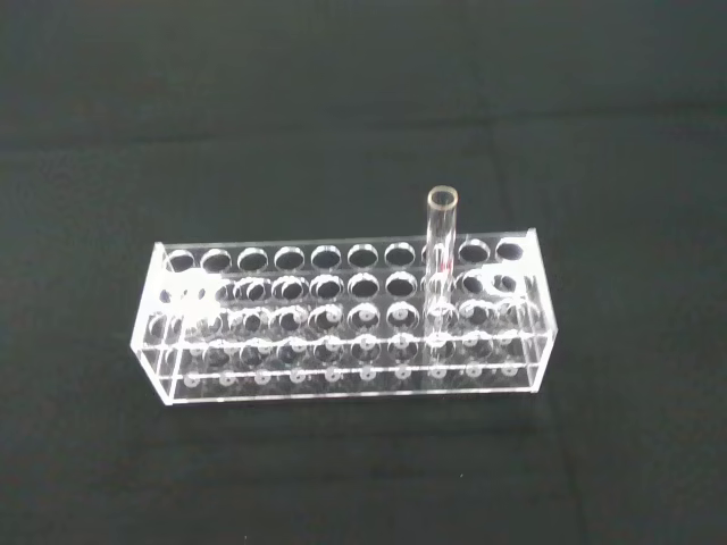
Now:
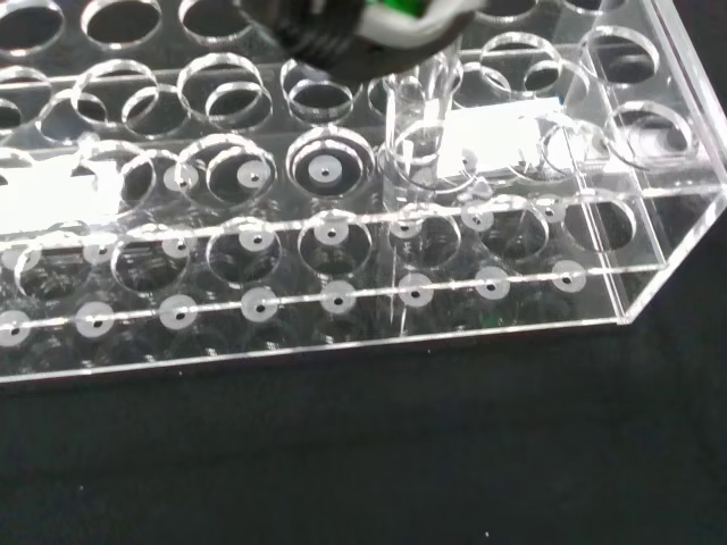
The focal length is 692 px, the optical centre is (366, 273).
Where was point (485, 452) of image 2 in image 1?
[464, 442]
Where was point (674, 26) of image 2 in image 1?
[540, 270]
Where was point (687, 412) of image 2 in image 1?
[557, 432]
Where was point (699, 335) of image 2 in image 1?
[569, 399]
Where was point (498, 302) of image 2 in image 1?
[476, 377]
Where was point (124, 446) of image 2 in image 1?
[309, 429]
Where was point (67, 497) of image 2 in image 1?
[287, 447]
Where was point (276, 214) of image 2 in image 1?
[382, 335]
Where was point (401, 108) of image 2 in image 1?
[431, 297]
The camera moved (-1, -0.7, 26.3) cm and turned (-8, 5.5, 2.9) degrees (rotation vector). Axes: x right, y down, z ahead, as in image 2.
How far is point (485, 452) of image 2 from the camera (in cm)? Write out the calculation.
In image 1: (464, 442)
Lens distortion: small
Without the rotation = (464, 442) rotated by (8, -5.5, -2.9) degrees = (401, 338)
Disparity in y = 338 - 452 = -114 px
Pixels from centre = 338 - 273 = 65 px
Depth = (focal length * move down - pixels from centre * move ahead) / disparity = (692 * (-0.7) - 65 * 26.3) / (-114) = (-484.4 - 1709.5) / (-114) = -2193.9 / (-114) = 19.2 cm
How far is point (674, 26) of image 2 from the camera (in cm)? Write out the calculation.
In image 1: (540, 270)
Lens distortion: small
Without the rotation = (540, 270) rotated by (8, -5.5, -2.9) degrees = (469, 167)
Disparity in x = 469 - 674 = -205 px
Pixels from centre = 469 - 366 = 103 px
Depth = (focal length * move right - pixels from centre * move ahead) / disparity = (692 * (-1) - 103 * 26.3) / (-205) = (-692 - 2708.9) / (-205) = -3400.9 / (-205) = 16.6 cm
